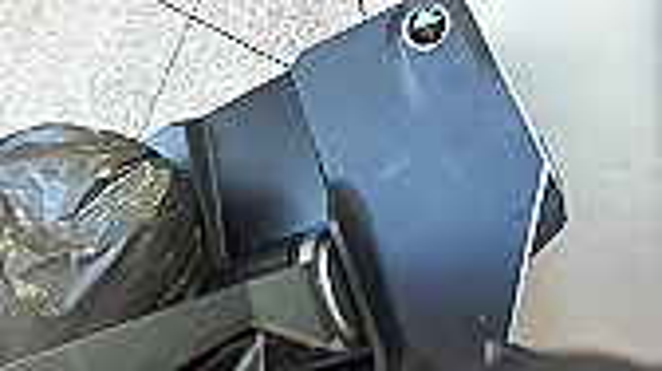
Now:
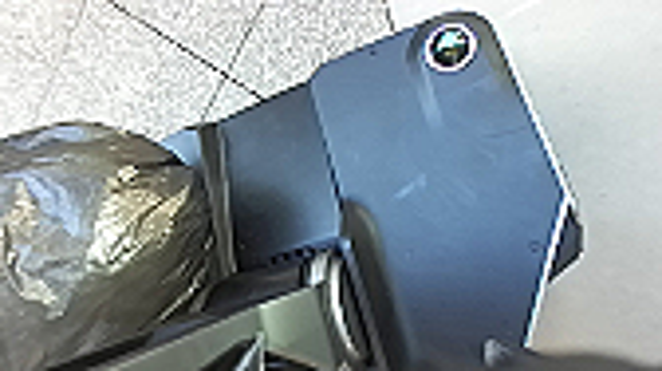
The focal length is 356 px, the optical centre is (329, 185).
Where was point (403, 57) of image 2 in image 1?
[382, 39]
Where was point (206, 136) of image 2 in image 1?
[191, 131]
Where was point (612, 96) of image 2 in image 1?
[592, 72]
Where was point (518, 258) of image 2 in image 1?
[502, 228]
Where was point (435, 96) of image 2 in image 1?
[415, 76]
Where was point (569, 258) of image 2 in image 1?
[554, 228]
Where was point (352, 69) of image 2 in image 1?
[334, 53]
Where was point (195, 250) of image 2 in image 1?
[182, 238]
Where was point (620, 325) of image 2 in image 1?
[612, 297]
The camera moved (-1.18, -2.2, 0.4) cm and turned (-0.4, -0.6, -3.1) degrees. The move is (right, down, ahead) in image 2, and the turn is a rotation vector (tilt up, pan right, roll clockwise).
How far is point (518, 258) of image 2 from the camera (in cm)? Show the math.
In image 1: (502, 228)
Lens distortion: small
With the camera's turn undone = (502, 228) rotated by (0.4, 0.6, 3.1) degrees = (504, 235)
Disparity in y = 235 - 258 = -23 px
Pixels from centre = 235 - 185 = 50 px
Depth = (focal length * move down - pixels from centre * move ahead) / disparity = (356 * (-2.2) - 50 * 0.4) / (-23) = (-783.2 - 20) / (-23) = -803.2 / (-23) = 34.9 cm
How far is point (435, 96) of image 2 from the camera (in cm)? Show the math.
In image 1: (415, 76)
Lens distortion: small
With the camera's turn undone = (415, 76) rotated by (0.4, 0.6, 3.1) degrees = (425, 78)
Disparity in y = 78 - 96 = -18 px
Pixels from centre = 78 - 185 = -107 px
Depth = (focal length * move down - pixels from centre * move ahead) / disparity = (356 * (-2.2) - (-107) * 0.4) / (-18) = (-783.2 - (-42.8)) / (-18) = -740.4 / (-18) = 41.1 cm
